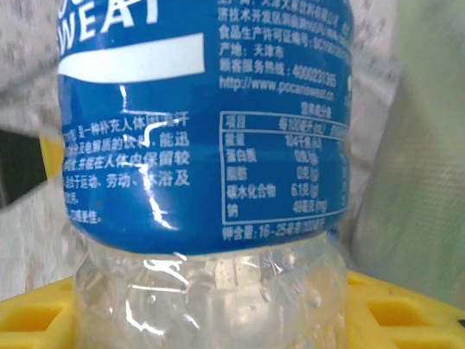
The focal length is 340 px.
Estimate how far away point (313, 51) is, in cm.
6.6
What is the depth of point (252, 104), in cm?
6.0
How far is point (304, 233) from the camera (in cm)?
6.6
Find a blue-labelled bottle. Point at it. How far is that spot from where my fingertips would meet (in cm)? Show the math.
Where the fingertips would meet: pixel (212, 284), depth ≈ 9.3 cm
Blue-labelled bottle: pixel (206, 59), depth ≈ 5.8 cm
Ahead = object depth - fingertip depth = 5.8 - 9.3 = -3.5 cm
Right of the fingertips ≈ -0.1 cm
Down from the fingertips ≈ -5.2 cm
Distance = √(ahead² + right² + down²) = √((-3.5)² + (-0.1)² + (-5.2)²) = 6.3 cm
